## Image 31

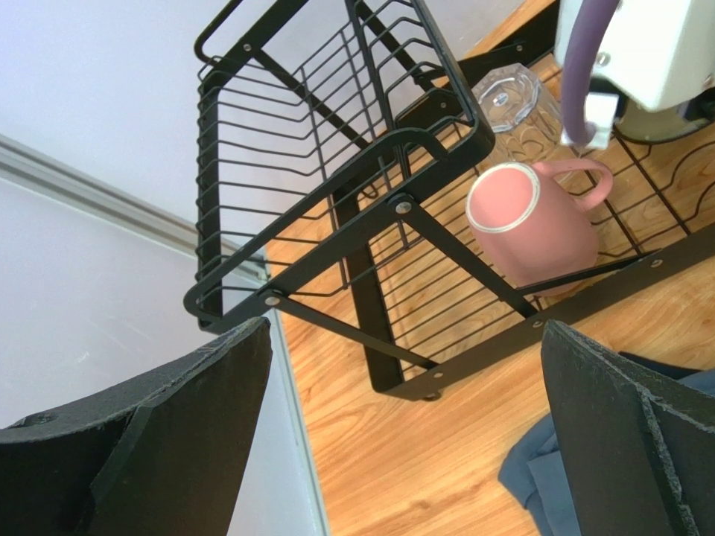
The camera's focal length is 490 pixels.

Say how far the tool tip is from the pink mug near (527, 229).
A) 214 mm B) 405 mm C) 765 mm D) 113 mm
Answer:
A) 214 mm
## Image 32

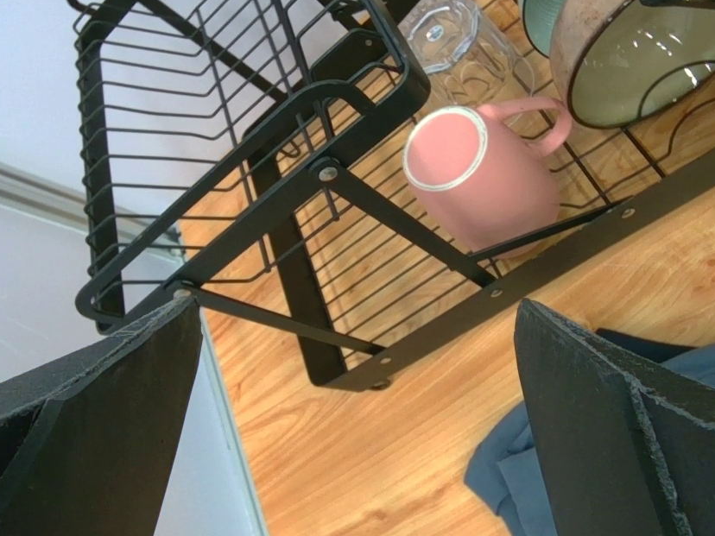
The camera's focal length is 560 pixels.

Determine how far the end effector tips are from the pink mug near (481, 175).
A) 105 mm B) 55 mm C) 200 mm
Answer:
C) 200 mm
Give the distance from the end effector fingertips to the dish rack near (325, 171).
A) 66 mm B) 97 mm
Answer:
B) 97 mm
